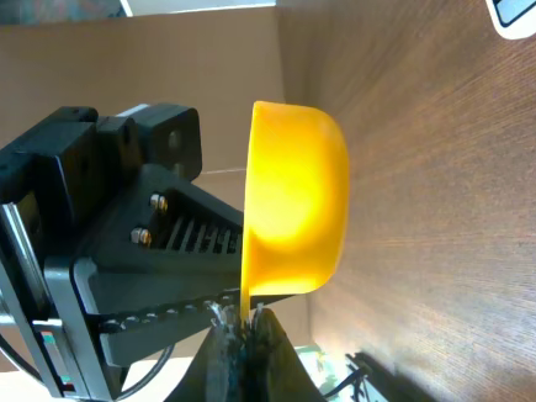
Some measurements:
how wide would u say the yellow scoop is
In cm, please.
Around 2.7 cm.
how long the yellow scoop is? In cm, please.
Around 5.1 cm.
